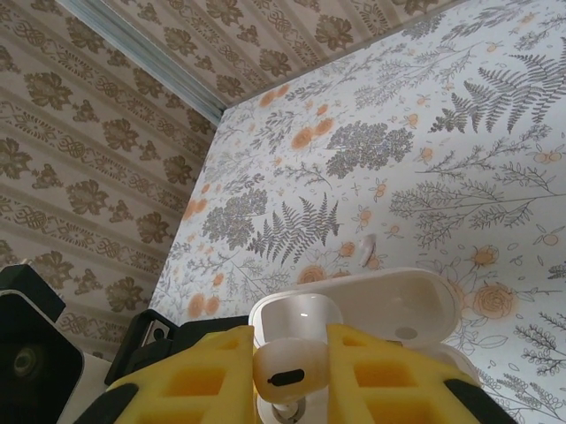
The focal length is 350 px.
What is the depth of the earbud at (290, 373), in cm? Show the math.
Real size ≈ 1.5 cm
Endpoints: (290, 338), (290, 402)
Apparent size = 402 − 338 = 64 px
Distance = focal length × real size ÷ apparent size = 350 × 1.5 ÷ 64 = 8.2 cm
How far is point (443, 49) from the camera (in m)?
0.43
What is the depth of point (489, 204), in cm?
31.0
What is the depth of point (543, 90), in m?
0.32
